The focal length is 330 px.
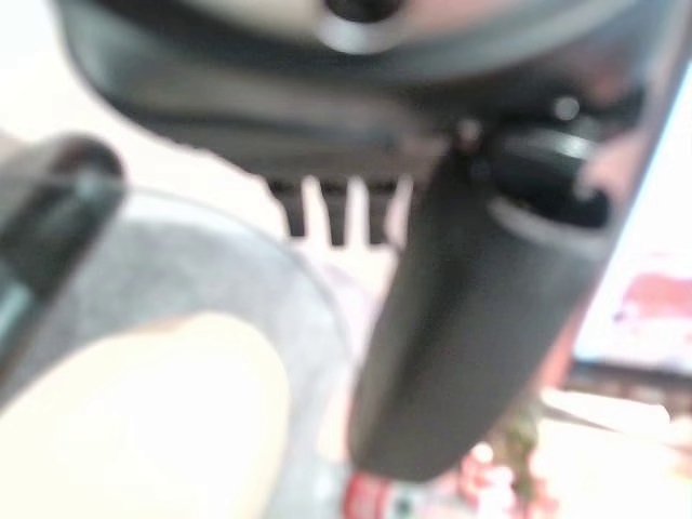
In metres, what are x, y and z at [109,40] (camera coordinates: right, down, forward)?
(-0.034, -0.031, 0.043)

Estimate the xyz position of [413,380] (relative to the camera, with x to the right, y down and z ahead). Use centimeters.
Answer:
(1.0, 2.1, 6.4)

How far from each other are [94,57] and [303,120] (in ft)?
0.099

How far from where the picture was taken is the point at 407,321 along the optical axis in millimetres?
64

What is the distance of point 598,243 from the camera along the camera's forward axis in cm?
5.0

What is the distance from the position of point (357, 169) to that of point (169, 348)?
101 millimetres

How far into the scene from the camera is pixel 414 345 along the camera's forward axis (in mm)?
63

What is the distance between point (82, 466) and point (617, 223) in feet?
0.451

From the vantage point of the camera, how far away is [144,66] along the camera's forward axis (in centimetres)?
4.5

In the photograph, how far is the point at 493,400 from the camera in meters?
0.065

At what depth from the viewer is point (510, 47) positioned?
37 millimetres

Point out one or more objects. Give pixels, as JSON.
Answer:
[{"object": "plate", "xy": [142, 423]}]

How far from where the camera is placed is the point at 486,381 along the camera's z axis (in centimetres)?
6.5

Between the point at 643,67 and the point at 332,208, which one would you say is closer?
the point at 643,67

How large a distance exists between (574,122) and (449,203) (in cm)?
2.0

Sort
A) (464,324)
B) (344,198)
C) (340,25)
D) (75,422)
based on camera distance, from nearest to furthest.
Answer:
(340,25) < (464,324) < (75,422) < (344,198)

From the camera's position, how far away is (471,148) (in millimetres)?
50

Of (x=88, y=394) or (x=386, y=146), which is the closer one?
(x=386, y=146)
